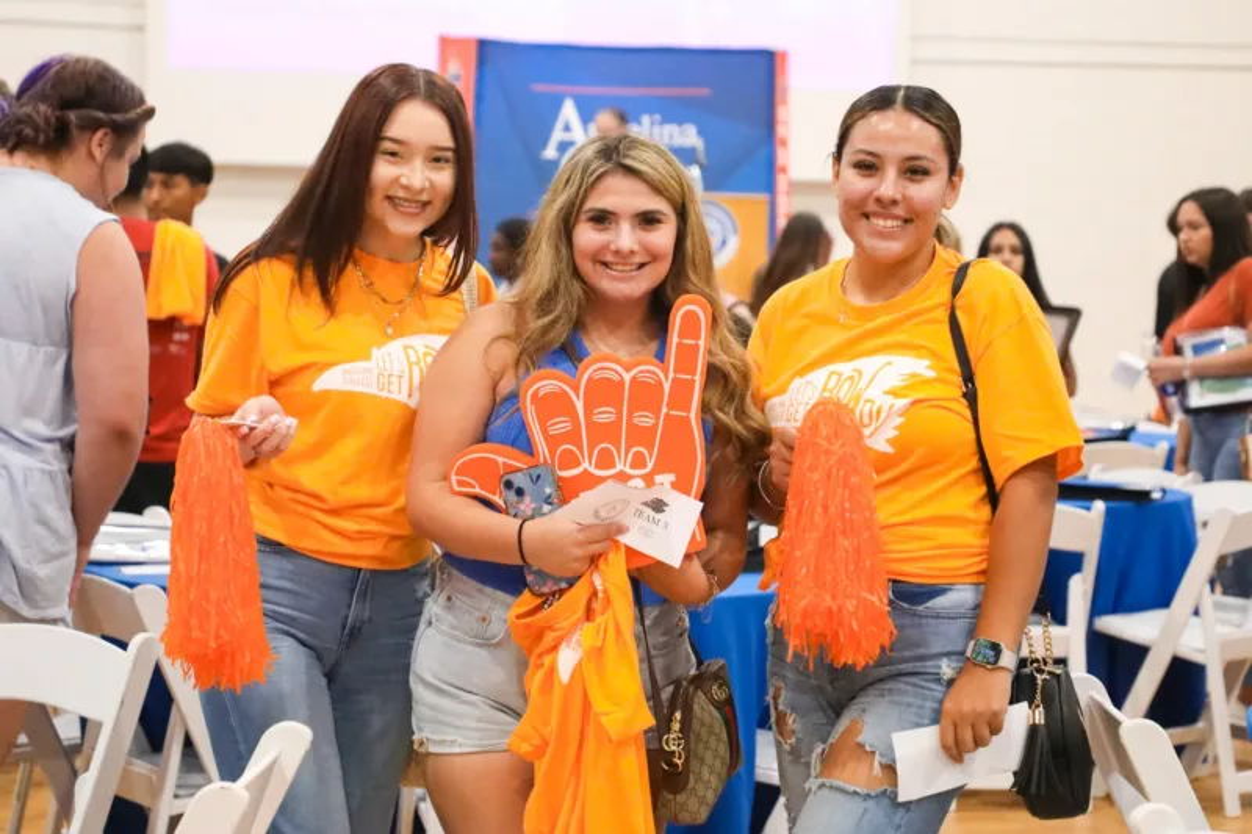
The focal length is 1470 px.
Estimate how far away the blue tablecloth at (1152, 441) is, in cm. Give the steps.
Edge pixels: (1131, 435), (1173, 467)
Physical size ≈ 24.7 cm
Size in pixels = √((1173 - 1131)² + (467 - 435)²) = 53 px
Distance from the camera = focal length · physical size / size in pixels = 1470 · 24.7 / 53 = 685.1 cm
